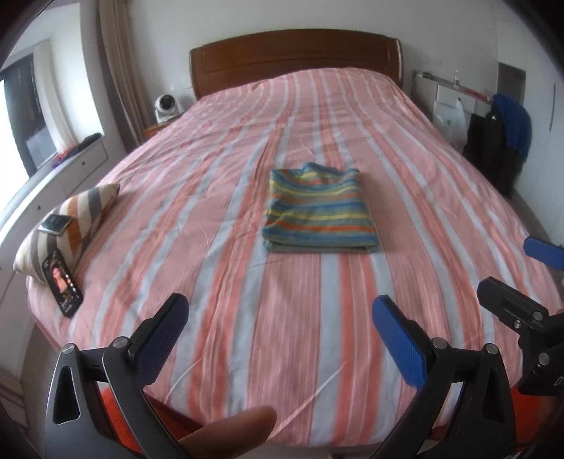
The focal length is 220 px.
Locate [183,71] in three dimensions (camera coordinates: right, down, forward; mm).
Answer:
(-931, -1563, 1523)

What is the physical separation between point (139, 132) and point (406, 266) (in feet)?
7.946

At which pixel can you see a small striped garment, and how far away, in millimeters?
[319, 212], 396 millimeters

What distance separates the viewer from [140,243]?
38.8 centimetres

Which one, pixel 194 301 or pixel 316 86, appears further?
pixel 316 86

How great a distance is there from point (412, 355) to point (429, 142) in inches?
33.48

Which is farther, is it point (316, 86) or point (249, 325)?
point (316, 86)

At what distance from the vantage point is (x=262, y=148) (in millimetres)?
641

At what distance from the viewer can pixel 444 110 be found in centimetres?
110.0

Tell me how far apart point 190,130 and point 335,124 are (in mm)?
680

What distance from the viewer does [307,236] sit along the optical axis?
0.358 metres

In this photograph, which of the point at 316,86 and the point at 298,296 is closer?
the point at 298,296

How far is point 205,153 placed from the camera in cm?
67.6

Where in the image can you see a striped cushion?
(71,215)

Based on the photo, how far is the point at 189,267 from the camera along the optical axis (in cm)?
33.6

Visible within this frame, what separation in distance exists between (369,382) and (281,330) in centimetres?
13.0

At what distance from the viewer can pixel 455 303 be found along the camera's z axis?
234 millimetres

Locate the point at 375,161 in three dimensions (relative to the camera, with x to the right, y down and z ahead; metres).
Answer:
(0.269, -0.203, 0.546)

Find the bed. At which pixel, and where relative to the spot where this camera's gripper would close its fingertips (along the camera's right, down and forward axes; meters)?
(300, 106), offset (0.112, -0.739, 0.930)

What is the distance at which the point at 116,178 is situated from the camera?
0.647 meters
